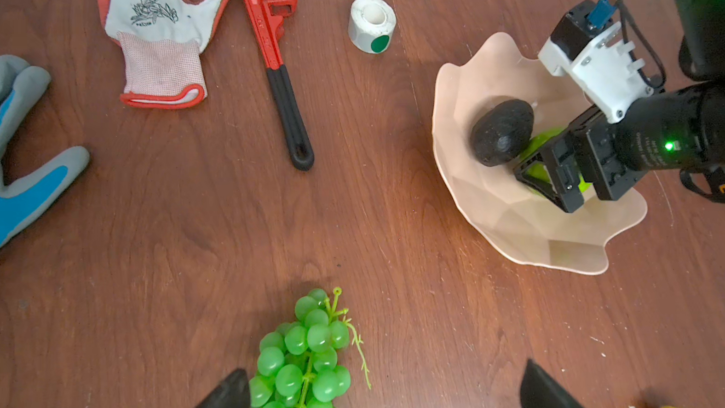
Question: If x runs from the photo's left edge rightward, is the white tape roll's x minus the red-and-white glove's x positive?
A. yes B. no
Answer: A

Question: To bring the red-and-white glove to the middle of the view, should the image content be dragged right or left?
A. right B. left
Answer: A

